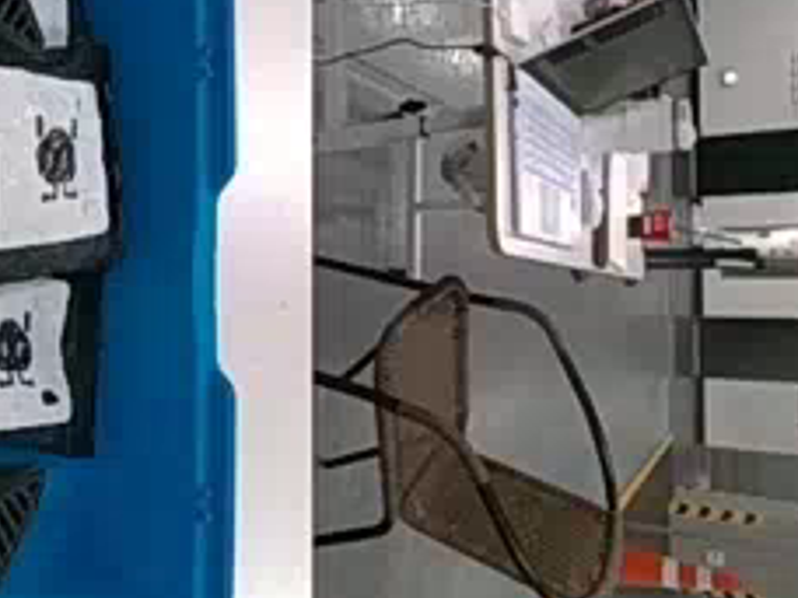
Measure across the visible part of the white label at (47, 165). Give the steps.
True span ~ 5.8 cm
Edge pixels: (42, 78), (52, 242)
Span in pixels = sqrt((52 - 42)**2 + (242 - 78)**2) = 164 px
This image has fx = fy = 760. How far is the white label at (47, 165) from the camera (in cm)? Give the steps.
Distance = focal length * true span / span in pixels = 760 * 5.8 / 164 = 26.9 cm
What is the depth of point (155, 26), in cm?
32.0
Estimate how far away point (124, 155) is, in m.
0.325
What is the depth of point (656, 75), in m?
1.242
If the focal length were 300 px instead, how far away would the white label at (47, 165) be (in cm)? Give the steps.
Distance = focal length * true span / span in pixels = 300 * 5.8 / 164 = 10.6 cm
